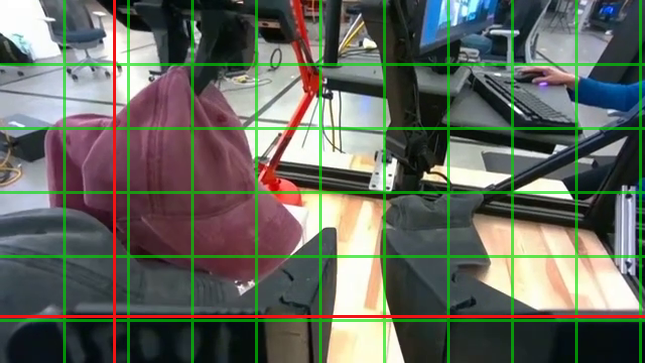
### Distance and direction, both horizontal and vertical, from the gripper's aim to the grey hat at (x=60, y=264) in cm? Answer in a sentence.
Shift it 18.9 cm to the left and 7.0 cm down.

